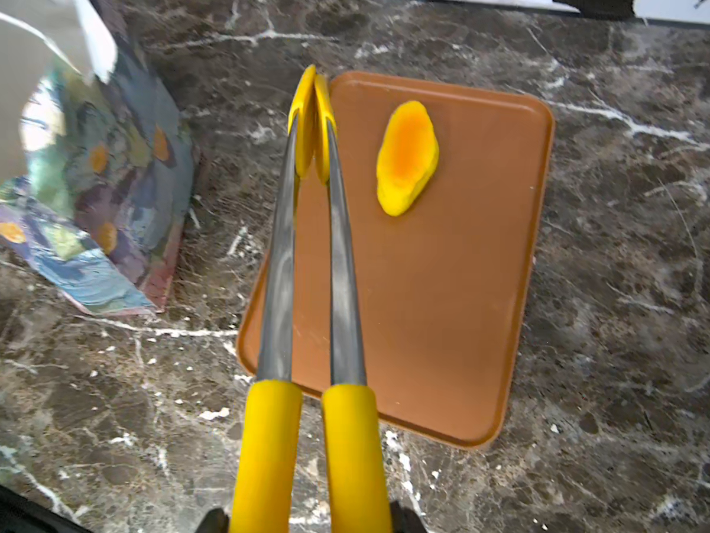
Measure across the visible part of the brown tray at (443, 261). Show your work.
Actual size ≈ 38.1 cm
Opposite edges: (395, 424), (445, 84)
Size in pixels = √((445 - 395)² + (424 - 84)²) = 344 px
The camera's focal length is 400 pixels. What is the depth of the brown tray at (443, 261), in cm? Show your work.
Depth = focal length × actual size / size in pixels = 400 × 38.1 / 344 = 44.3 cm
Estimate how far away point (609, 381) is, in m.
0.37
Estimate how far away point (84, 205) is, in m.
0.28
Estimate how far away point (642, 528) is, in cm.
33.3
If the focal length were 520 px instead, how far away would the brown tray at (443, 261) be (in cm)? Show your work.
Depth = focal length × actual size / size in pixels = 520 × 38.1 / 344 = 57.6 cm
